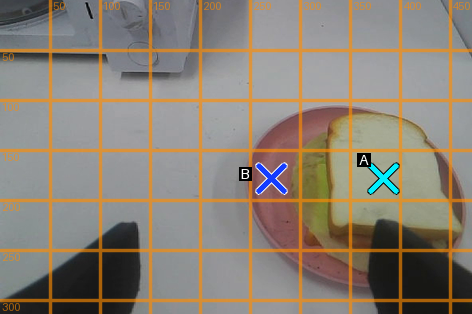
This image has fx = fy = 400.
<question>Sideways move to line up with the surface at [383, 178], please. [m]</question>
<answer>right by 0.124</answer>
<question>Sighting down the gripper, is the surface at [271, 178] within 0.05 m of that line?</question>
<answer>nope</answer>
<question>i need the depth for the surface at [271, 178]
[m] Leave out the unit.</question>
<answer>0.425</answer>
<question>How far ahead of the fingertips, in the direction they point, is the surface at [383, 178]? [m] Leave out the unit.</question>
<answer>0.231</answer>
